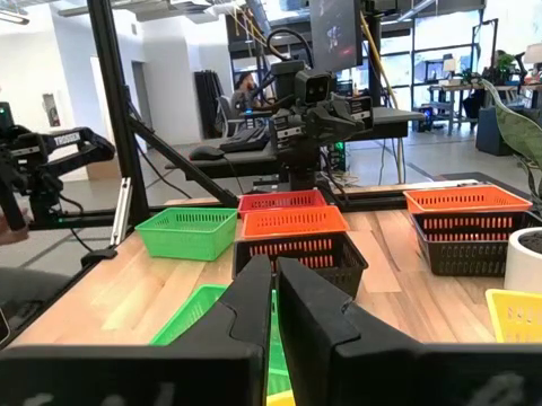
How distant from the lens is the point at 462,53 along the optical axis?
444.4 cm

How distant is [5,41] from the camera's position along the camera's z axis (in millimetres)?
4067

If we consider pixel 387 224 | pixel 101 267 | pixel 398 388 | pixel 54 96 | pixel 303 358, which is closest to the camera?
pixel 398 388

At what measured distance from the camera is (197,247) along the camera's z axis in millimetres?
571

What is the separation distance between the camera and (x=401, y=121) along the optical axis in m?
1.016

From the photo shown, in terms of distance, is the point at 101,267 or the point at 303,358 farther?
the point at 101,267

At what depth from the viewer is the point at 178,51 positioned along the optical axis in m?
4.550

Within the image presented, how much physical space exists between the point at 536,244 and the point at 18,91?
5.222 m

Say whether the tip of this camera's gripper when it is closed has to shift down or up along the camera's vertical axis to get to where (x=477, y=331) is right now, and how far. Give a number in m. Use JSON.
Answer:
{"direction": "down", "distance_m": 0.109}

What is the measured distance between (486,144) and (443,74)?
1.131 meters

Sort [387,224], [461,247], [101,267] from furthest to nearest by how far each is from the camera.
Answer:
[387,224] > [101,267] > [461,247]

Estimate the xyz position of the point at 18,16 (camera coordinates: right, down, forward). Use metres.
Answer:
(-2.922, -2.167, 4.003)

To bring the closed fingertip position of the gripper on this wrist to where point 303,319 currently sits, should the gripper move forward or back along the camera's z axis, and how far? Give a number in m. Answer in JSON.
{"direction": "back", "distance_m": 0.029}

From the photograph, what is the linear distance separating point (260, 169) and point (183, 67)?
4.052 meters

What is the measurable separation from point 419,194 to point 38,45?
4.954m

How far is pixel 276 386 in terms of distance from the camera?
314mm

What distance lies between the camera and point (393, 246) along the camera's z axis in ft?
1.914

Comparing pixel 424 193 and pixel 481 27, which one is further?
pixel 481 27

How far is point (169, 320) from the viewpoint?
390 mm

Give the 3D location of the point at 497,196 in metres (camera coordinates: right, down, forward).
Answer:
(0.353, -0.010, 0.603)

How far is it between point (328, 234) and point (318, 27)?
2.880 feet

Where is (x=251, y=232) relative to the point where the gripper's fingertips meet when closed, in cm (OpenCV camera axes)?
(-3.2, 2.6, 44.3)

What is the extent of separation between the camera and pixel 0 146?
0.625m

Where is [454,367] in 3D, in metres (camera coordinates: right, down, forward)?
(0.018, 0.016, 0.037)

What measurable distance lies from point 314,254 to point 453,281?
175 millimetres

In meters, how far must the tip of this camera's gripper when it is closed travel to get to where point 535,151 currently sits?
0.362
